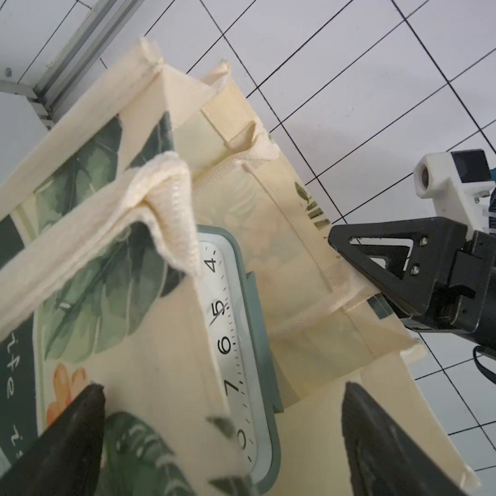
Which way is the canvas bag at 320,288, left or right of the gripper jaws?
right
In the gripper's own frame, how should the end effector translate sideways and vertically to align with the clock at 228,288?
9 millimetres right, then 46 millimetres down
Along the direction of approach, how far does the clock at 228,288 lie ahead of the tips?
~107 millimetres
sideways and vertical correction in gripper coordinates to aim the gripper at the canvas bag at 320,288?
90 millimetres right, then 80 millimetres down
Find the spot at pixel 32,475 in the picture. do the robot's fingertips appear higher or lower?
higher
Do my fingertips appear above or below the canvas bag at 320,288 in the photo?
below
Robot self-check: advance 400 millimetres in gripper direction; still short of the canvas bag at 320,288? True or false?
false
